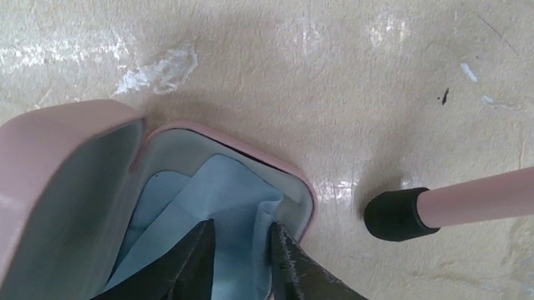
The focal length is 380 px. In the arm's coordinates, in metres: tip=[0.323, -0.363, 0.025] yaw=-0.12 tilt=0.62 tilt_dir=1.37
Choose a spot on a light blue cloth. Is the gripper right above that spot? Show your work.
Light blue cloth: at (227, 195)
Spot straight below the gripper: (242, 230)
Offset right in the picture ≈ -0.006 m
Offset up in the picture ≈ 0.014 m
Picture right, in the arm's axes = (cos(yaw), sin(yaw)) = (cos(-0.12), sin(-0.12)) = (0.993, -0.120)
Picture up, in the arm's axes = (-sin(yaw), cos(yaw)) = (0.120, 0.993)
Move = offset right × picture right + offset up × picture up = -0.006 × (0.993, -0.120) + 0.014 × (0.120, 0.993) = (-0.004, 0.015) m
Goal = tip + move = (0.323, -0.363) + (-0.004, 0.015) = (0.319, -0.348) m
Distance to move = √((-0.004)² + 0.015²) = 0.016 m
Lined up (within 0.02 m)? 0.016 < 0.02, so yes
